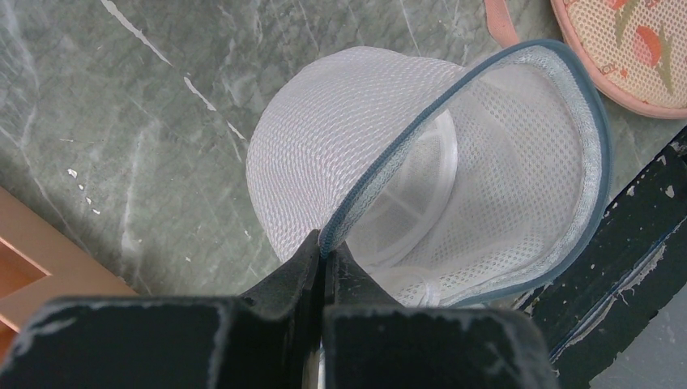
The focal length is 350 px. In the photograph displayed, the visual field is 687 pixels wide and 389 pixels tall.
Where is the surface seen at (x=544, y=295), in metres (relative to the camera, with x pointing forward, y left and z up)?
(0.310, -0.181, -0.088)

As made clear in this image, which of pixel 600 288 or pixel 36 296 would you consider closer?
pixel 36 296

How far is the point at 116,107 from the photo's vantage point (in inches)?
9.43

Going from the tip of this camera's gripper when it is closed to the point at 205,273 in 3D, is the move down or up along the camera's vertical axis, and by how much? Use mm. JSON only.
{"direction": "down", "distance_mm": 40}

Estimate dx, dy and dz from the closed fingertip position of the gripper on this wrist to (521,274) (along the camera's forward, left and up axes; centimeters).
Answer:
(1.2, -8.9, -1.8)

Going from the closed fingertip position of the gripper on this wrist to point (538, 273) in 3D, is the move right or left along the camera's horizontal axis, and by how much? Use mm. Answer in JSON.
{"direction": "right", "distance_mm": 96}

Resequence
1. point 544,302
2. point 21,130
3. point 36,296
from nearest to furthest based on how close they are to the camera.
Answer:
point 36,296
point 21,130
point 544,302

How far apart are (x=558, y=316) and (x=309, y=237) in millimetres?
293

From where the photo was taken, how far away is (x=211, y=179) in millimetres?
255

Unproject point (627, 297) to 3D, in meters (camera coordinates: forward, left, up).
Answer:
(0.320, -0.264, -0.094)

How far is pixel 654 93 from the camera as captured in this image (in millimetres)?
252

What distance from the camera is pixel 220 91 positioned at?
0.250 meters

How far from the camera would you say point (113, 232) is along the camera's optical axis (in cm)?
24.8

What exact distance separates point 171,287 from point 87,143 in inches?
4.60

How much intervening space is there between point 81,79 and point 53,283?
134 mm

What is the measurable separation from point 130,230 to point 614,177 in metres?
0.402

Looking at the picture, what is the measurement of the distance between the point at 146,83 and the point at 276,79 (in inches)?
3.53

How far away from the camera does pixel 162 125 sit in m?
0.246

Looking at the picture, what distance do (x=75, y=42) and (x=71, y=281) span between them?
157mm

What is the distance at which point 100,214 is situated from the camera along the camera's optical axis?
0.245 m

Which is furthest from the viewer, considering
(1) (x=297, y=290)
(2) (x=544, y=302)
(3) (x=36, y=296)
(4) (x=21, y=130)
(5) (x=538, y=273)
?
(2) (x=544, y=302)

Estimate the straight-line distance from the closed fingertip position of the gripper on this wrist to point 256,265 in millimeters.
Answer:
137

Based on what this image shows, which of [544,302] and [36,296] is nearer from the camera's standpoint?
[36,296]

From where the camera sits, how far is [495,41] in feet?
0.912

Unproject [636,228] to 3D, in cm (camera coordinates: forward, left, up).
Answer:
(31.6, -26.9, -2.9)

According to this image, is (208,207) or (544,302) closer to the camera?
(208,207)

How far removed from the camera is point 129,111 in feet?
0.791
